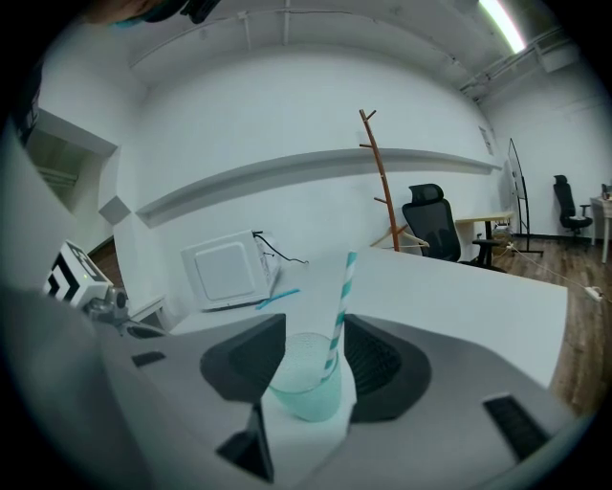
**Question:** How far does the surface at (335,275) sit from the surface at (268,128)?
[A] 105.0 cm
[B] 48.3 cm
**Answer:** [A]

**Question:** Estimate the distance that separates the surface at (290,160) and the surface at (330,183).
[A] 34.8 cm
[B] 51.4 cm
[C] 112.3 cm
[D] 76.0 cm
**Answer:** [A]

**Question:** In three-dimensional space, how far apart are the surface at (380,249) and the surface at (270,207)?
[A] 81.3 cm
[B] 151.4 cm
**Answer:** [A]

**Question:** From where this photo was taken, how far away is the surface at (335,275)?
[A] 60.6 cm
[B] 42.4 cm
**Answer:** [A]

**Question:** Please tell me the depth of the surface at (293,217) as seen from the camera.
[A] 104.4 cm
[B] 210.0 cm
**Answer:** [A]

